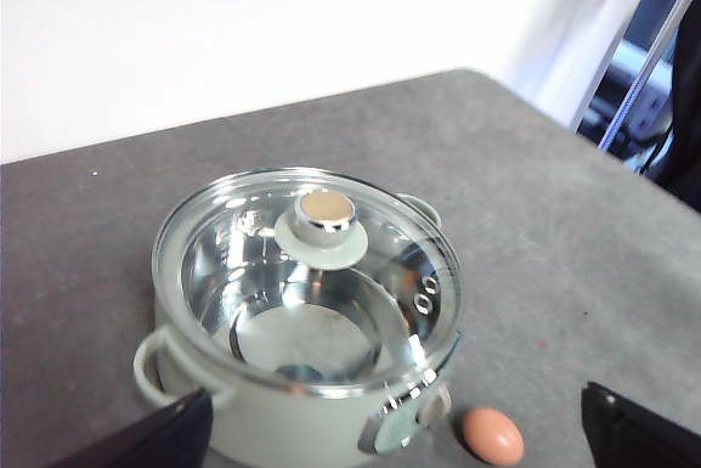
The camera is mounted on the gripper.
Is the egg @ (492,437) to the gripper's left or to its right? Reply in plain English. From the hand's current position, the egg @ (492,437) is to the right.
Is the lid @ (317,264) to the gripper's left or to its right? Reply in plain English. From the hand's current position, the lid @ (317,264) is to the left.
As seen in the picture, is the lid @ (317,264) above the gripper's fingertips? Yes.
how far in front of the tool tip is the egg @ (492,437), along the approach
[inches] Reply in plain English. Looking down the gripper's axis, the fingertips are behind the egg @ (492,437) by 11.7 in.
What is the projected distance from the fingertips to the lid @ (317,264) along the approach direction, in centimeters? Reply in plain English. The forward distance from the fingertips along the gripper's axis to the lid @ (317,264) is 26.4 cm.
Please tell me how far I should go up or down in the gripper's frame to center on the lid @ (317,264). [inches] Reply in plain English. The up/down offset of the lid @ (317,264) from the tool axis, in the gripper's frame, is 1.9 in down.
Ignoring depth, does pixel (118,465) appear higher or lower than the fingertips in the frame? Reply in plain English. Pixel (118,465) is lower in the frame.
